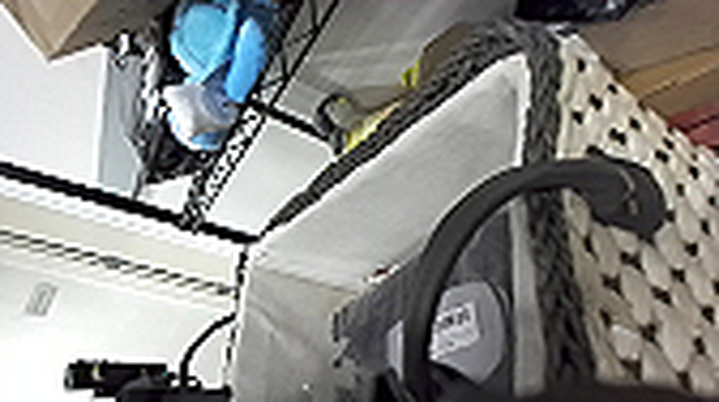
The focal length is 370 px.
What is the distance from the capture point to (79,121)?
2.982 feet

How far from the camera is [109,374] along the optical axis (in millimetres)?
388

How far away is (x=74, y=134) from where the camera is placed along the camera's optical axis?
94.6 centimetres

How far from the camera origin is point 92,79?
793 millimetres

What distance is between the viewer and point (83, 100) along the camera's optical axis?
84.6 cm

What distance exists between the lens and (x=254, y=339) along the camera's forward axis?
1.213 ft

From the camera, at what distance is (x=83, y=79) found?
31.29 inches

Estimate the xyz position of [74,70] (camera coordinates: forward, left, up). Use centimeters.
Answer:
(77.8, 57.6, 28.1)

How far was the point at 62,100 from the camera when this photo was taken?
851 millimetres

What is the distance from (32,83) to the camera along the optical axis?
813 millimetres
